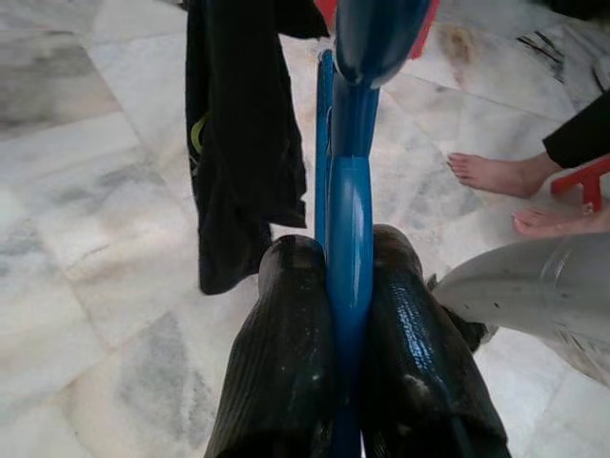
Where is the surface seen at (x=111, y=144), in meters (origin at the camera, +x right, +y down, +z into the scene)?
(-0.469, -0.198, 0.912)

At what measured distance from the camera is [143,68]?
998 mm

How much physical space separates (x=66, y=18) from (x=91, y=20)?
0.208 ft

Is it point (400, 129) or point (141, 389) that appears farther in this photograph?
point (400, 129)

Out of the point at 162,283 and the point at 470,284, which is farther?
the point at 162,283

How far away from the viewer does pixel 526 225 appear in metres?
0.957

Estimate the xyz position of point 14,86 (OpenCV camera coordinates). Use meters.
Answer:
(-0.716, -0.343, 0.934)

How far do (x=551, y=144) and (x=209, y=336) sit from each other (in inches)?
34.09

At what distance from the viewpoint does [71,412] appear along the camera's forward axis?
709 millimetres

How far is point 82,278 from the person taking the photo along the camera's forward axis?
2.611 feet

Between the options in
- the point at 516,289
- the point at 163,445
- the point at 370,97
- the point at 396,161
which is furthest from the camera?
the point at 396,161

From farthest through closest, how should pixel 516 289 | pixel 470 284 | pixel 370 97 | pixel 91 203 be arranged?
pixel 91 203, pixel 470 284, pixel 516 289, pixel 370 97

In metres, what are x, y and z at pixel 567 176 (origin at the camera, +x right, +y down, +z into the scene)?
(0.669, -0.134, 1.013)

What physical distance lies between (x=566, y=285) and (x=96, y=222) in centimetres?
86.0

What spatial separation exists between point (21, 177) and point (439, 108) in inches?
41.69

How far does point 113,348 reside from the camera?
756mm

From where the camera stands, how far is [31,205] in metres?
0.838

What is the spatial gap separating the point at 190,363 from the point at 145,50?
2.638ft

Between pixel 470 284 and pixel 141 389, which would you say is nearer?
pixel 470 284

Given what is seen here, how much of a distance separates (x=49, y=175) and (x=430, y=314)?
1017 mm

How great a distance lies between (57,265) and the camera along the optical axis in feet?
2.622

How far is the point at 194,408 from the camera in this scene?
2.426 ft

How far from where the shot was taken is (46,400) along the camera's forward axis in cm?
71.2
